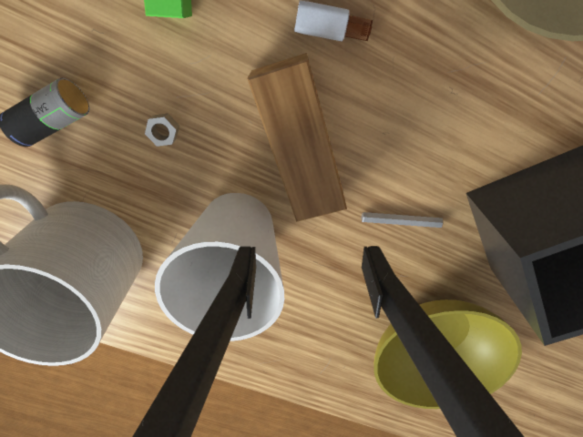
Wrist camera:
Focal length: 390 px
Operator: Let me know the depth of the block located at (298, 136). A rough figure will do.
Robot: Approx. 25 centimeters
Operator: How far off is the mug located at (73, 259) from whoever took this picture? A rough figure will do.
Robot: Approx. 26 centimeters
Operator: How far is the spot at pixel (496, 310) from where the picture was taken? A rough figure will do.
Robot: Approx. 36 centimeters
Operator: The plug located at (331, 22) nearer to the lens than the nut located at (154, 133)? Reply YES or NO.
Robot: YES
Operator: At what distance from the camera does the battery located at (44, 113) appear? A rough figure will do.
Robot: Approx. 25 centimeters
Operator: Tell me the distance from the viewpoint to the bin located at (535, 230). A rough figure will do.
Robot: Approx. 24 centimeters
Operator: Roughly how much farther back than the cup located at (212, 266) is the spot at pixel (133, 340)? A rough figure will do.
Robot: Approx. 8 centimeters
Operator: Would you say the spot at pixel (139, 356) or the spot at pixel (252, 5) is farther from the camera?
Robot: The spot at pixel (139, 356)
